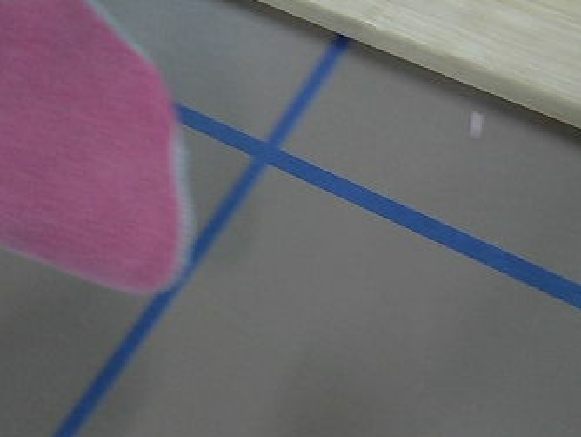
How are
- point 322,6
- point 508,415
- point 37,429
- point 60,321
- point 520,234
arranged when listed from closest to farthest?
1. point 508,415
2. point 520,234
3. point 37,429
4. point 60,321
5. point 322,6

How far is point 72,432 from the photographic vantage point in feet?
1.28

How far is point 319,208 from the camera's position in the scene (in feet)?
1.34

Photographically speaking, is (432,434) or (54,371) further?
(54,371)

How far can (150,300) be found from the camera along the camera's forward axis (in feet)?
1.36

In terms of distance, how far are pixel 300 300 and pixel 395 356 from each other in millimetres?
56

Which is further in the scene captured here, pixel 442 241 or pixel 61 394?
pixel 61 394

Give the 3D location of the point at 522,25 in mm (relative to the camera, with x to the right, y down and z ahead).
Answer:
(117, -97, 408)

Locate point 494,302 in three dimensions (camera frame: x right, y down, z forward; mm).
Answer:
(92, 37, 357)

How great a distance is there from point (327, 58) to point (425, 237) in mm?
128

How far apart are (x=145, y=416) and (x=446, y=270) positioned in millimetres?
159

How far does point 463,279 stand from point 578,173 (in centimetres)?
7.4

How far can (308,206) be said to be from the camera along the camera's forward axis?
0.41 meters

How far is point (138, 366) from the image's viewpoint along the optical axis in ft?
1.30

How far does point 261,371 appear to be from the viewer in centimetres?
37.6

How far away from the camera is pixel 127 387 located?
0.39 metres

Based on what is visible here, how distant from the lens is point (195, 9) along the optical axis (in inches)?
19.82

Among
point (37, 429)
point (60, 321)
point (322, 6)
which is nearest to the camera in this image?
point (37, 429)

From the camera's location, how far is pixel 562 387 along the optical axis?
1.083 ft

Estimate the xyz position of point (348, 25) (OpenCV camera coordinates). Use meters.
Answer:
(0.032, -0.105, 0.447)

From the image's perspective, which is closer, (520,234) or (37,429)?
(520,234)

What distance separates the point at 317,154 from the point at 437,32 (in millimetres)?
88

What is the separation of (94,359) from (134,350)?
0.02 m
